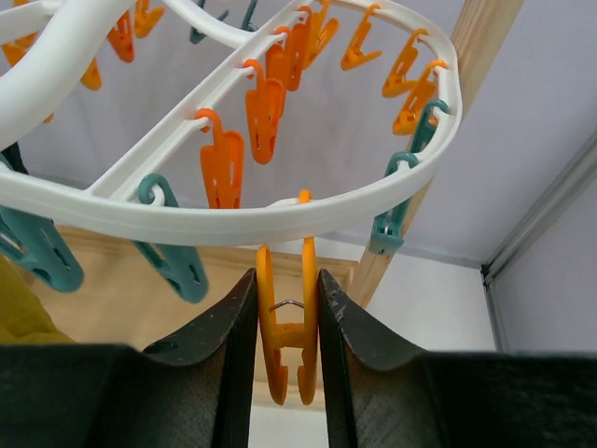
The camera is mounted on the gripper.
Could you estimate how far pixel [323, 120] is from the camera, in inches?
22.7 in.

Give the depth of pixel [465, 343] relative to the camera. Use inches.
Maybe 24.0 in.

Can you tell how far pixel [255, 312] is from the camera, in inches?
4.4 in from the camera.

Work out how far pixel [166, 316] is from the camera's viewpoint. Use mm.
It's about 580 mm away.

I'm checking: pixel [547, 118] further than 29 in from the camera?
No

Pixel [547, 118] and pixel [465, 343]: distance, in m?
0.372 m or so.

